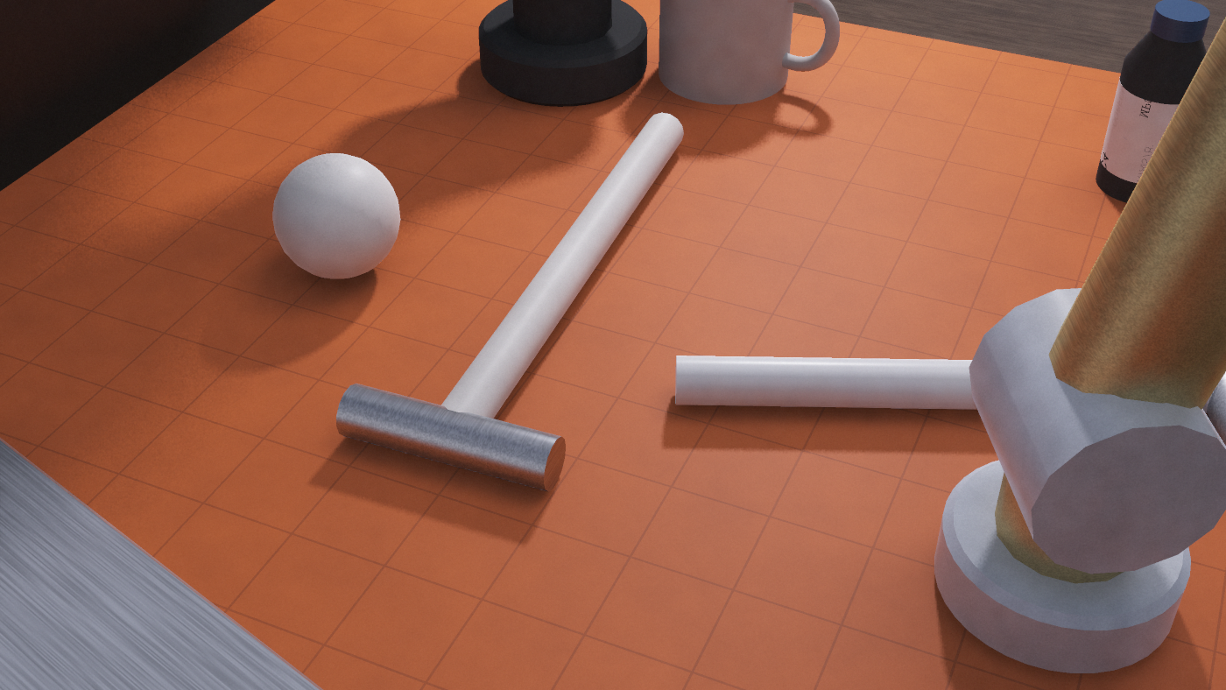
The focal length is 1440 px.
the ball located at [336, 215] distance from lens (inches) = 30.4
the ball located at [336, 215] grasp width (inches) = 2.7
